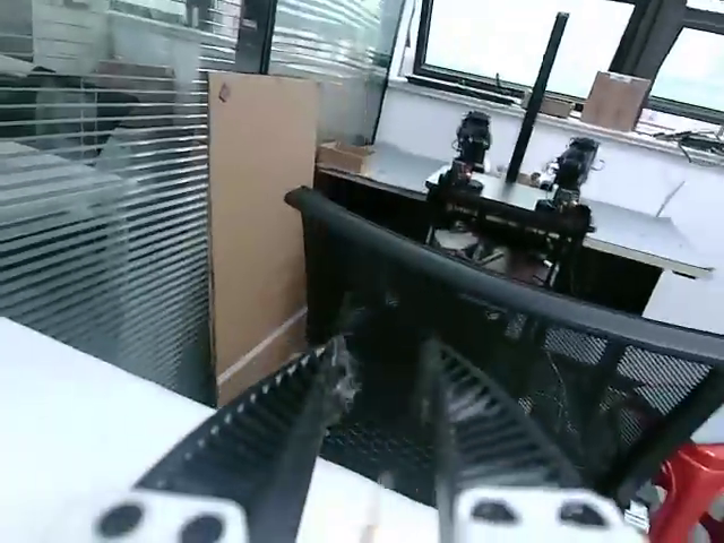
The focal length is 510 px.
Query: Let me check the distance from the spot at column 167, row 306 to the spot at column 700, row 269. Use centimetres.
Result: 134.8 cm
Query: The spot at column 548, row 223 from the spot at column 113, row 200, distance in centimetres?
Result: 88.6 cm
Query: Let me know whether the spot at column 548, row 223 is farther from the camera than 200 cm.
Result: no
